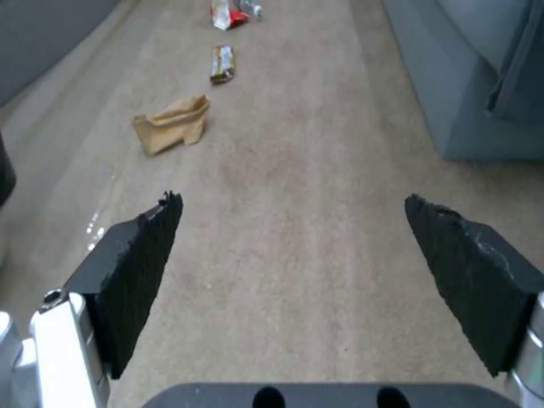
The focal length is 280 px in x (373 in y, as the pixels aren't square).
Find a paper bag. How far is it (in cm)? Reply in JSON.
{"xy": [171, 122], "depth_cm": 67.9}
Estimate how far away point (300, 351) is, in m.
0.40
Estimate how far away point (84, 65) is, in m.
1.00
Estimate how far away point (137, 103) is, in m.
0.82
